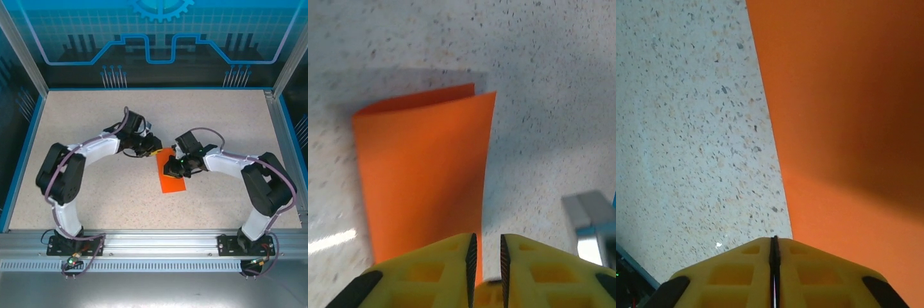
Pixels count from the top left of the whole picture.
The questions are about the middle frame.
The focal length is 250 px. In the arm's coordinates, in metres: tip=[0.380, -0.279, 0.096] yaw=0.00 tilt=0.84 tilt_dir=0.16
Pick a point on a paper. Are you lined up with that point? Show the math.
Paper: pixel (425, 167)
Going straight down, the gripper lands at: (386, 180)
Error right in the picture ≈ 0.025 m
Error up in the picture ≈ 0.001 m
Picture right, in the arm's axes = (cos(yaw), sin(yaw)) = (cos(0.00), sin(0.00)) = (1.000, 0.000)
Picture up, in the arm's axes = (-sin(yaw), cos(yaw)) = (0.000, 1.000)
Move = error right * picture right + error up * picture up = 0.025 * (1.000, 0.000) + 0.001 * (0.000, 1.000) = (0.025, 0.001) m
Target = tip + move = (0.380, -0.279) + (0.025, 0.001) = (0.405, -0.278) m
Length of the move = sqrt(0.025^2 + 0.001^2) = 0.025 m
Lined up (within 0.02 m)? 0.025 >= 0.02, so no
